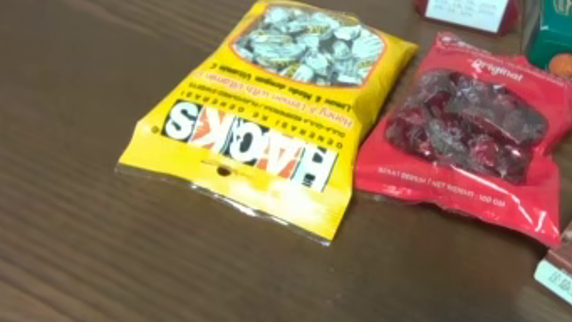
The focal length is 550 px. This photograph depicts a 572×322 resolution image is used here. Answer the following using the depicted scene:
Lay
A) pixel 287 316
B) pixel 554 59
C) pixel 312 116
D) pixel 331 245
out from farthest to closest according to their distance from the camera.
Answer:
pixel 554 59
pixel 312 116
pixel 331 245
pixel 287 316

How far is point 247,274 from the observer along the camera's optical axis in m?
0.248

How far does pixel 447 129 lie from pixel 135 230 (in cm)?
15.9

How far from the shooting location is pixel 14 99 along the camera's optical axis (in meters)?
0.320

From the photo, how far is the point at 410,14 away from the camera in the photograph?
1.318 ft

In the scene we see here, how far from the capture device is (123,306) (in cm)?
23.7

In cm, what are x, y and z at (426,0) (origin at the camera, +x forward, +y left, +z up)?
(38.8, -10.2, 11.6)

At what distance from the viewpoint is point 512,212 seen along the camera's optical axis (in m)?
0.244

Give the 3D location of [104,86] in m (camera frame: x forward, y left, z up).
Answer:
(0.329, 0.100, 0.042)

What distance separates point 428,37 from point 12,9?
0.887 ft

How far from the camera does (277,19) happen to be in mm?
340

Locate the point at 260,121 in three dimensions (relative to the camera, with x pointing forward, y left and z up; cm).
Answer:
(28.2, 1.2, 2.0)

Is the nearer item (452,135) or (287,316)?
(287,316)

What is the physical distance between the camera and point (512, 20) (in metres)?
0.382

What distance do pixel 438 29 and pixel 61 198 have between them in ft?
0.889

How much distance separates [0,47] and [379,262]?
25.5 cm

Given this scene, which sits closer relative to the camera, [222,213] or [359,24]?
[222,213]

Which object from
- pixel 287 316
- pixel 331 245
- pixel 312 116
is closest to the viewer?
pixel 287 316

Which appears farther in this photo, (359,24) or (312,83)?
(359,24)

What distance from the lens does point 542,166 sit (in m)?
0.260

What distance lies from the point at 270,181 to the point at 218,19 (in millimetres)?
160

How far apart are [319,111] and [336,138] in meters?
0.018

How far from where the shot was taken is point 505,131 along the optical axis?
0.887 ft
